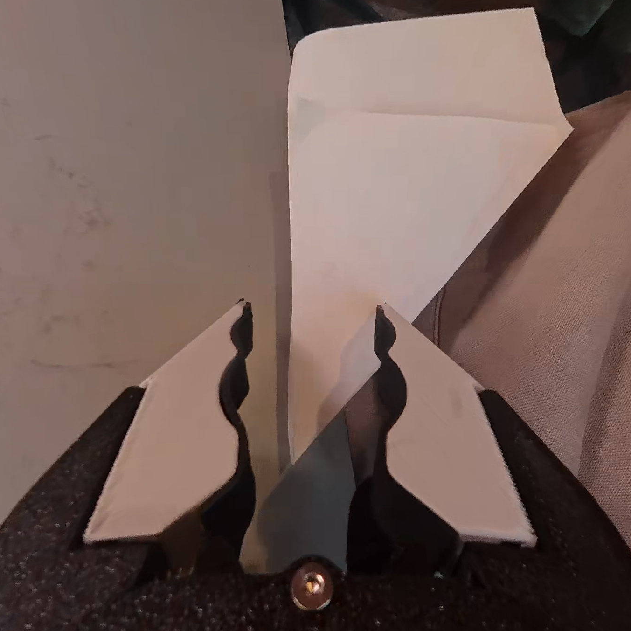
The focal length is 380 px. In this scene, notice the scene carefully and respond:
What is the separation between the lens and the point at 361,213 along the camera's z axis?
18.3 centimetres

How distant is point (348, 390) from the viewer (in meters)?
0.16

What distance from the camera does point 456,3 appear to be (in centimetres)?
155.2

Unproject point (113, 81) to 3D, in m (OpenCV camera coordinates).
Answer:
(-0.093, -0.107, 0.187)

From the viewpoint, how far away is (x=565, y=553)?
56 mm

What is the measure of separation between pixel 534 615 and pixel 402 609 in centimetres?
1.9

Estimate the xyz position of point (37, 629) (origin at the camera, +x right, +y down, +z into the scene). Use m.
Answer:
(-0.038, 0.043, 0.047)

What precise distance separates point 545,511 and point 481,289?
13.2cm

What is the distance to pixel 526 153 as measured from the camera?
0.18 meters

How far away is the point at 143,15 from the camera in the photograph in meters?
0.20

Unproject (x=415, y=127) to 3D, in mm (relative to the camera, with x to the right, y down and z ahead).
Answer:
(50, -91, 194)

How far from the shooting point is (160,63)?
19.8 cm

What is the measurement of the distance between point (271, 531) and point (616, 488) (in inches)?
4.82

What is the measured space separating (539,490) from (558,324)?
3.82 inches

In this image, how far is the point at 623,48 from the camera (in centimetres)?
115.4

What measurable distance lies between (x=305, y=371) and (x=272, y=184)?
97 mm

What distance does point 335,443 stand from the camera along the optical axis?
0.16m
